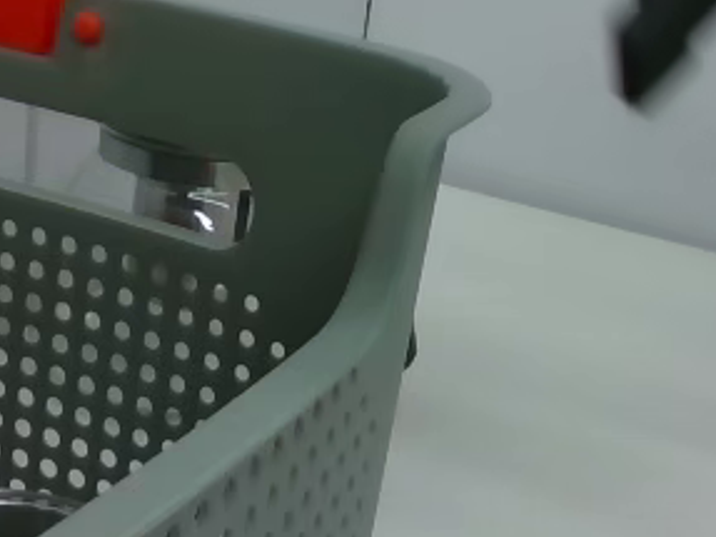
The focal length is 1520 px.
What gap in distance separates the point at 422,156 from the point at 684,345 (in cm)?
47.1

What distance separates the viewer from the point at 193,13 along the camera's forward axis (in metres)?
0.39

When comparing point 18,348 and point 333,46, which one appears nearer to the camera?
point 333,46

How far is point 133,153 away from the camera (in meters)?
0.57

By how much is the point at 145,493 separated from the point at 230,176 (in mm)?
358

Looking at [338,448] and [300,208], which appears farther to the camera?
[300,208]

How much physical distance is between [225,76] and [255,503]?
0.15 meters

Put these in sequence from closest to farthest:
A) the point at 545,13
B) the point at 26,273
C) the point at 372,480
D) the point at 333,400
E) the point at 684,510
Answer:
the point at 333,400 → the point at 372,480 → the point at 26,273 → the point at 684,510 → the point at 545,13

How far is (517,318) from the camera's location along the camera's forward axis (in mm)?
749

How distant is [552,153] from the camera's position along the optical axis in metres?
0.93

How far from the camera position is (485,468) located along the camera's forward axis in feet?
1.94

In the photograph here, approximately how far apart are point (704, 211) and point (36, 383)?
0.56 metres

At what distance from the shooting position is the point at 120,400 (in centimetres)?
43.3

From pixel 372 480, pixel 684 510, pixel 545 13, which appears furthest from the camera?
pixel 545 13

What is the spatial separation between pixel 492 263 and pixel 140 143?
297 millimetres

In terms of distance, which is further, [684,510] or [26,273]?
[684,510]

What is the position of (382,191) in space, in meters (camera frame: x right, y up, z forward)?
(0.005, 0.015, 0.298)

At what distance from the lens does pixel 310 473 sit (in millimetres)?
305

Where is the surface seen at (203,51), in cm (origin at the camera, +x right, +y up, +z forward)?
(-4.0, 5.7, 39.5)

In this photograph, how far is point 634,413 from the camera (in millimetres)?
660

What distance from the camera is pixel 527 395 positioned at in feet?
2.17

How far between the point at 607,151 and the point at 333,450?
63.3 cm

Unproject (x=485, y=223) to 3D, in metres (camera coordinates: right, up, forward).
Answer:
(0.074, 0.026, 0.885)
